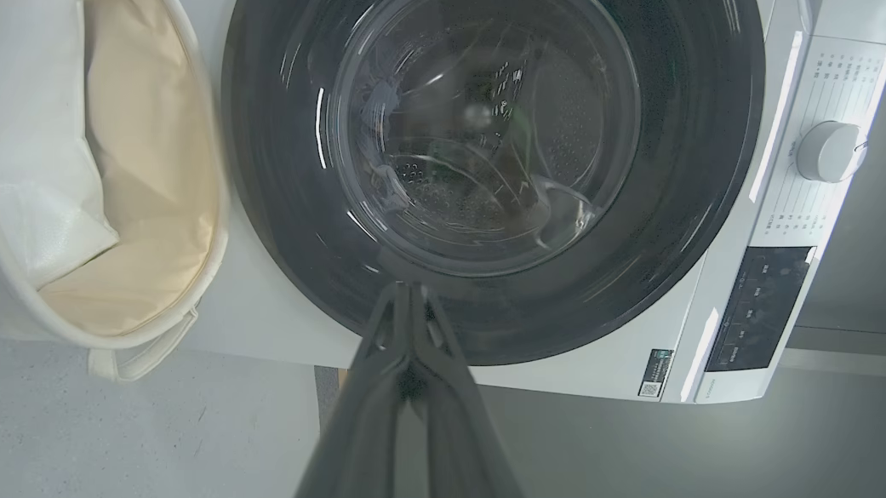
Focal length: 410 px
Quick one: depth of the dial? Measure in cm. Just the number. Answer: 36.5
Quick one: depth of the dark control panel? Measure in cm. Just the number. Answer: 45.0
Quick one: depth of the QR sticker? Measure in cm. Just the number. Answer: 49.8
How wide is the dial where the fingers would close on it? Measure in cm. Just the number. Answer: 5.5
